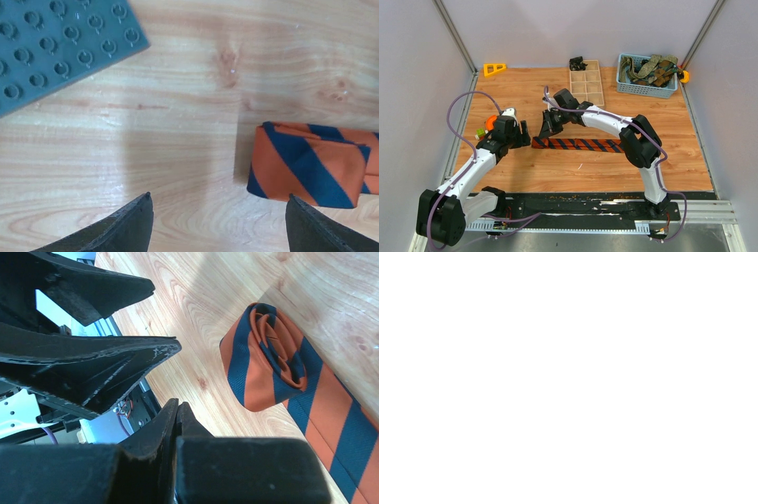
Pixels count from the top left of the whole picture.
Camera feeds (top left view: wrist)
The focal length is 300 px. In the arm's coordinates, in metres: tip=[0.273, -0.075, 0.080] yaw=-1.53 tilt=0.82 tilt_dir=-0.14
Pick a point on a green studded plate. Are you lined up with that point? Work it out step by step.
Green studded plate: pixel (15, 55)
Spot straight below the gripper: (201, 181)
Offset right in the picture ≈ -0.115 m
Offset up in the picture ≈ 0.081 m
Picture right, in the arm's axes = (cos(yaw), sin(yaw)) = (cos(-1.53), sin(-1.53)) = (0.041, -0.999)
Picture up, in the arm's axes = (-sin(yaw), cos(yaw)) = (0.999, 0.041)
Move = offset right · picture right + offset up · picture up = -0.115 · (0.041, -0.999) + 0.081 · (0.999, 0.041) = (0.076, 0.118) m
Target = tip + move = (0.273, -0.075) + (0.076, 0.118) = (0.349, 0.043) m
Length of the move = √(0.076² + 0.118²) = 0.140 m
Lined up (within 0.02 m)? 0.140 ≥ 0.02, so no
